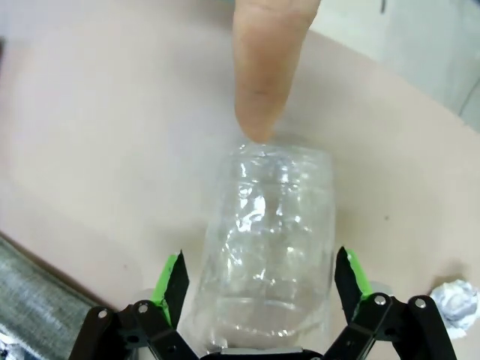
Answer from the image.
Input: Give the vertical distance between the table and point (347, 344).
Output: Relative to the table, the height of point (347, 344) is 11.1 centimeters.
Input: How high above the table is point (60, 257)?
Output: Point (60, 257) is 0.0 centimeters above the table.
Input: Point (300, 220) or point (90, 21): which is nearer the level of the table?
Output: Of point (300, 220) and point (90, 21), point (90, 21) is lower.
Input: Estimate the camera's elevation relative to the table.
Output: The camera is 17.3 centimeters above the table.
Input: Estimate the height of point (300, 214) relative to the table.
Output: Measured up from the table, point (300, 214) is at 3.2 centimeters.
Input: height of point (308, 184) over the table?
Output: Measured up from the table, point (308, 184) is at 2.5 centimeters.
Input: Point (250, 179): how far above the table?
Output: Relative to the table, the height of point (250, 179) is 2.3 centimeters.
